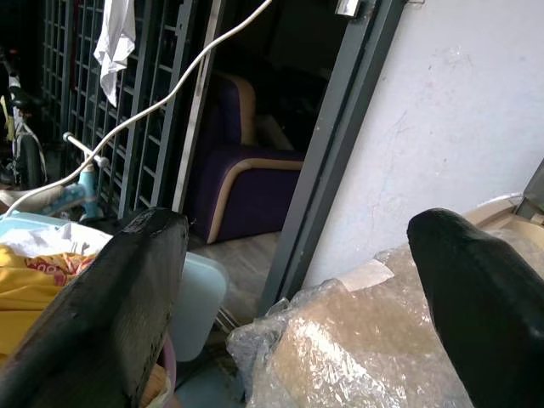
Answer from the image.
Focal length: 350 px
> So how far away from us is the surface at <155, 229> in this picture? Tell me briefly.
The surface at <155, 229> sits about 7.9 cm away.
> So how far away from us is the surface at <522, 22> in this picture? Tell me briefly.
The surface at <522, 22> sits about 56.8 cm away.
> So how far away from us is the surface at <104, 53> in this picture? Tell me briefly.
The surface at <104, 53> sits about 126.9 cm away.
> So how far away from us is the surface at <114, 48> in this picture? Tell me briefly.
The surface at <114, 48> sits about 116.0 cm away.
